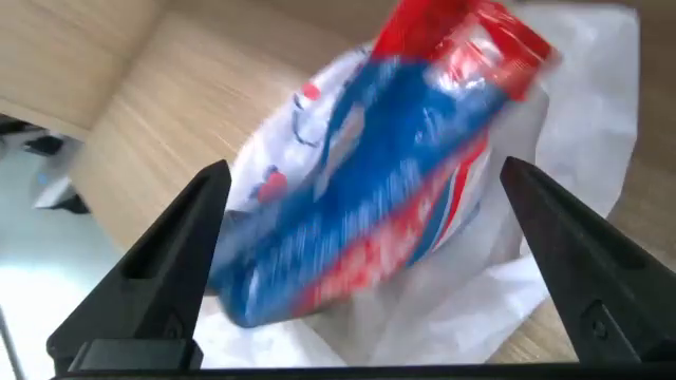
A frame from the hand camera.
distance from the surface at (488, 213) to the surface at (163, 145) is roughly 352 mm
The distance between the lens and the surface at (608, 132) is 169 mm.
The camera depth at the surface at (163, 145) is 397 mm.
